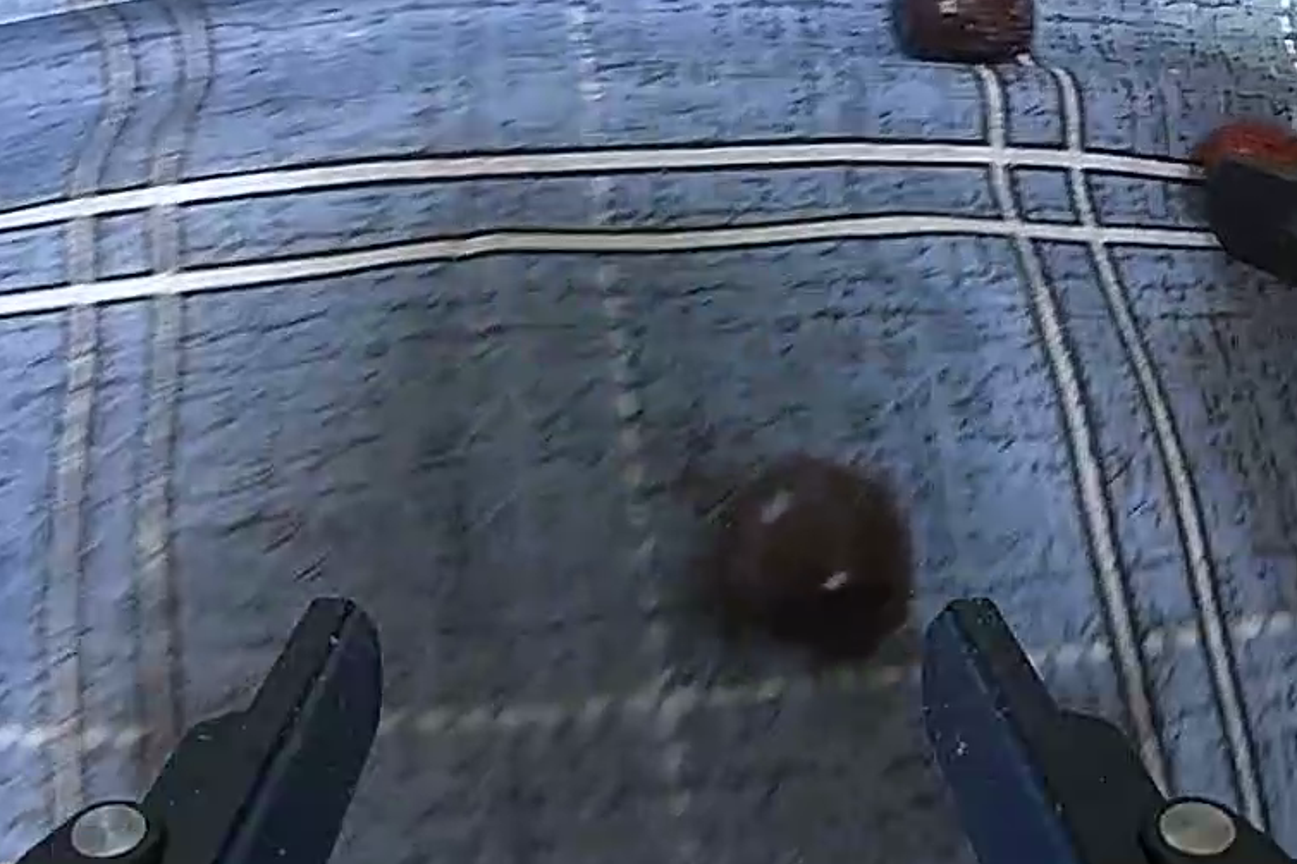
range to the desk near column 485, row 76 ... 17.4 cm
the dark fruit distance from lens ... 12.7 cm
the dark fruit span across ... 2.7 cm
